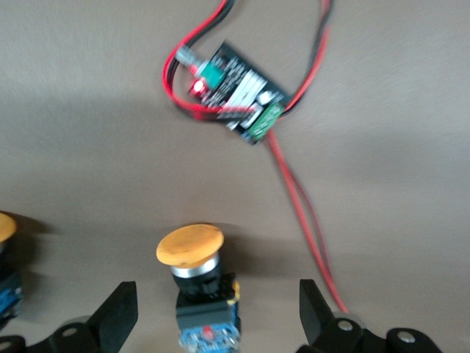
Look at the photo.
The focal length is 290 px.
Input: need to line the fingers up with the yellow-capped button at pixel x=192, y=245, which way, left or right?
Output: left
